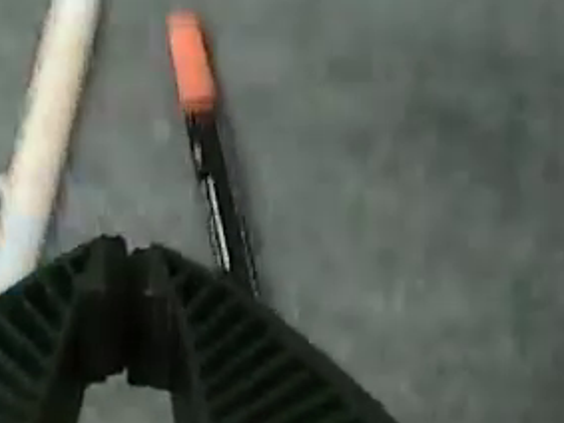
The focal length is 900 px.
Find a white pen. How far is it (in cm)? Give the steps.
Pixel: (28, 188)
Edge pixels: (17, 129), (68, 142)
Span in pixels = √((68 - 17)² + (142 - 129)²) = 53 px
Actual span ≈ 1.4 cm
Distance from the camera = focal length × actual span / span in pixels = 900 × 1.4 / 53 = 23.8 cm
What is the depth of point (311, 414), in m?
0.097
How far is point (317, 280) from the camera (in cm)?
24.9
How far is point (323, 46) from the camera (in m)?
0.263
